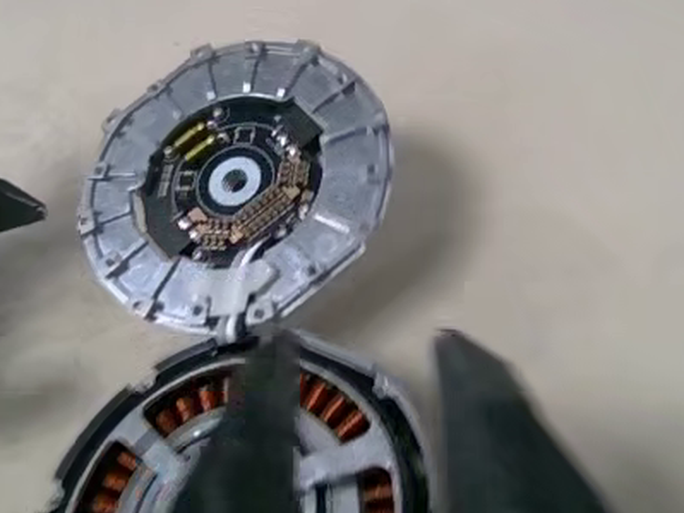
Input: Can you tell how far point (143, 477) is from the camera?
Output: 14.2 cm
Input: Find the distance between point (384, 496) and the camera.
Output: 12.5 cm
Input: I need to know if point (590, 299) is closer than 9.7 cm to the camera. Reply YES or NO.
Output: NO
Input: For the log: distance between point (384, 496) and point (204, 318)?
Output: 5.8 cm
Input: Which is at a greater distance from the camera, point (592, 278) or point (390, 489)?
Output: point (592, 278)
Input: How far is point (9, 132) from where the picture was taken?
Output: 32.8 cm
